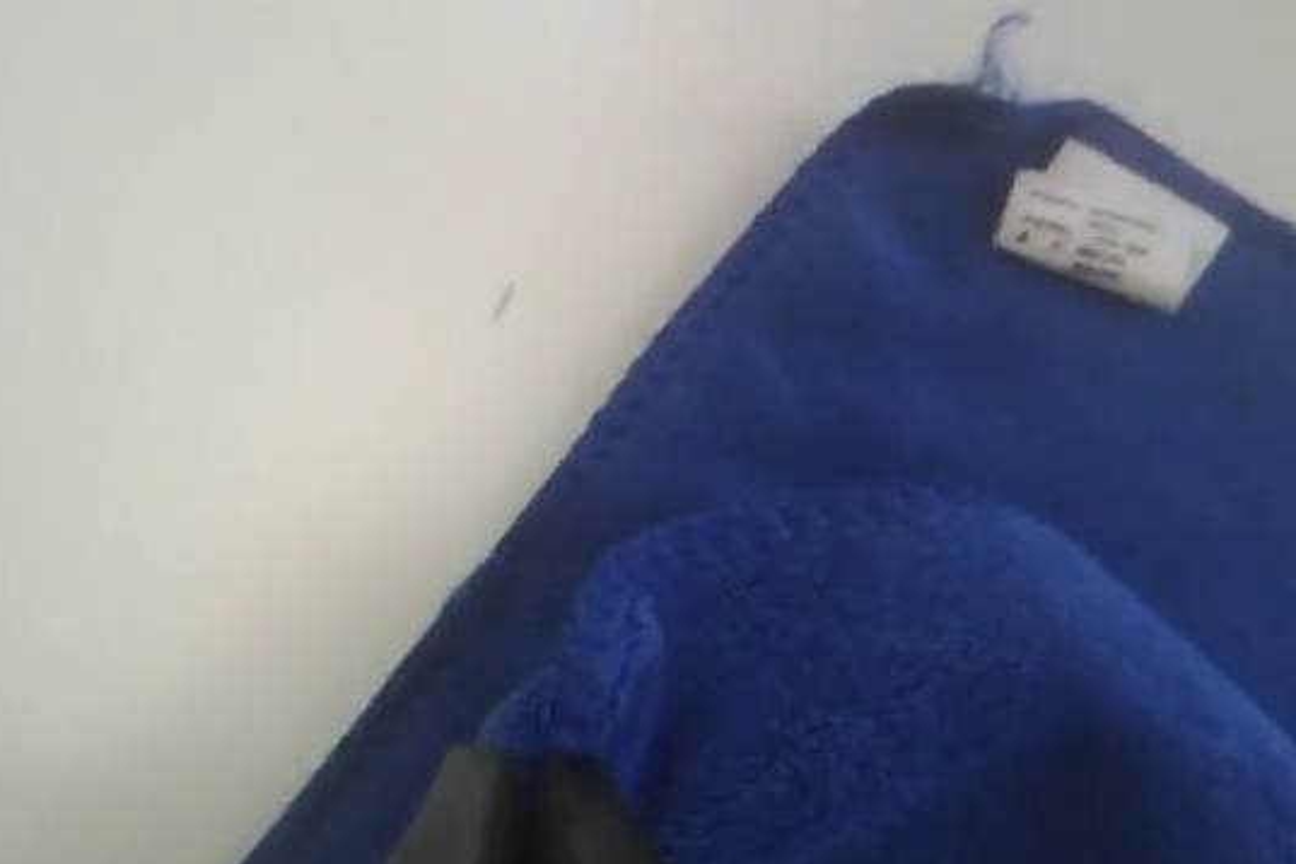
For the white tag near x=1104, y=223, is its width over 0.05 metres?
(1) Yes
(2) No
2
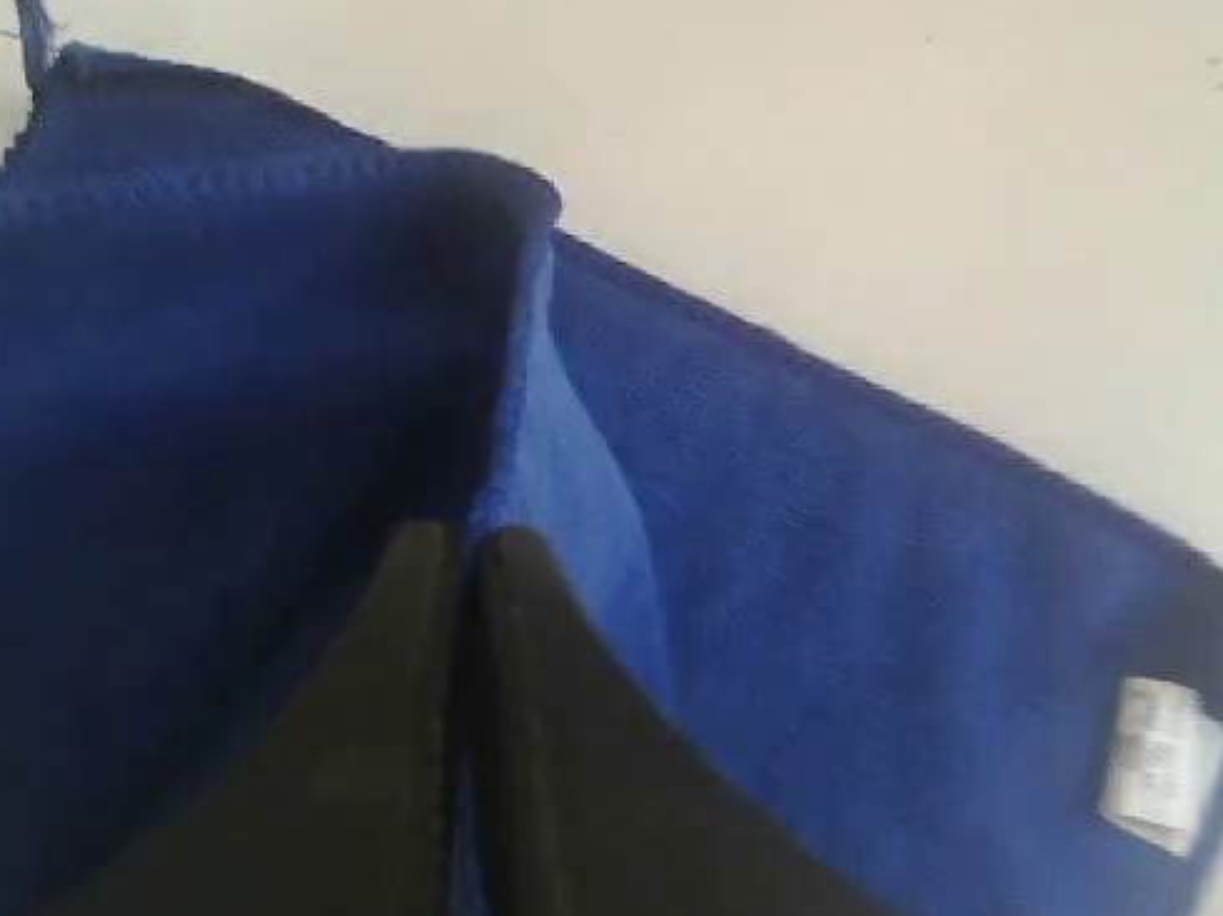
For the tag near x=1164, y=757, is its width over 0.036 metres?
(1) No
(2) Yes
1
